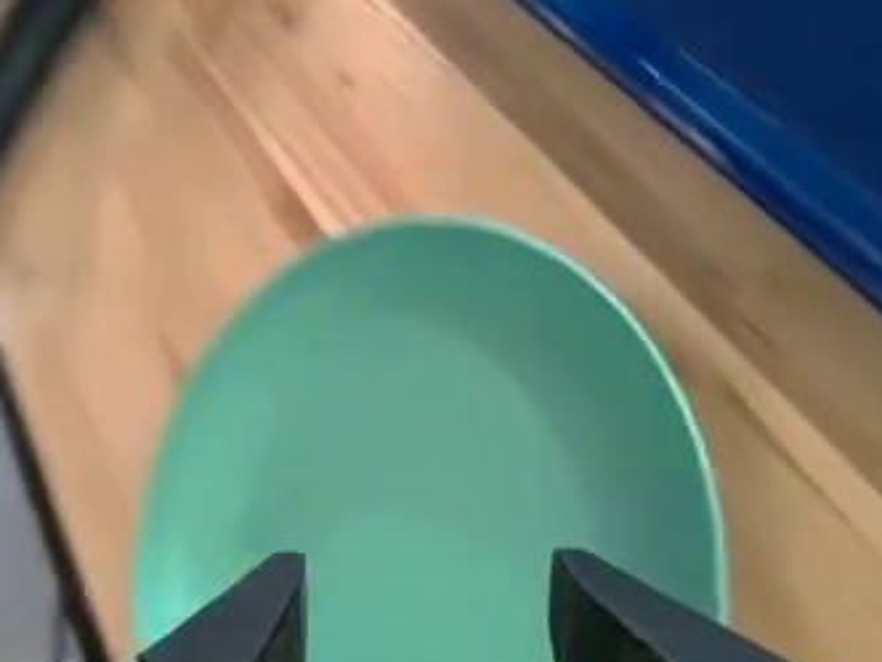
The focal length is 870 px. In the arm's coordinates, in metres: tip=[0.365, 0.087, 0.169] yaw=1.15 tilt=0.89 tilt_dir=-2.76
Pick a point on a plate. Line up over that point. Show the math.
Plate: pixel (421, 519)
Where the gripper would land: (815, 608)
Gap right in the picture ~ -0.132 m
Gap up in the picture ~ 0.036 m
Picture right, in the arm's axes = (cos(yaw), sin(yaw)) = (cos(1.15), sin(1.15)) = (0.408, 0.913)
Picture up, in the arm's axes = (-sin(yaw), cos(yaw)) = (-0.913, 0.408)
Move = gap right * picture right + gap up * picture up = -0.132 * (0.408, 0.913) + 0.036 * (-0.913, 0.408) = (-0.087, -0.106) m
Goal = tip + move = (0.365, 0.087) + (-0.087, -0.106) = (0.278, -0.019) m
Length of the move = sqrt((-0.087)**2 + (-0.106)**2) = 0.137 m
Already lined up (within 0.02 m)? 0.137 >= 0.02, so no
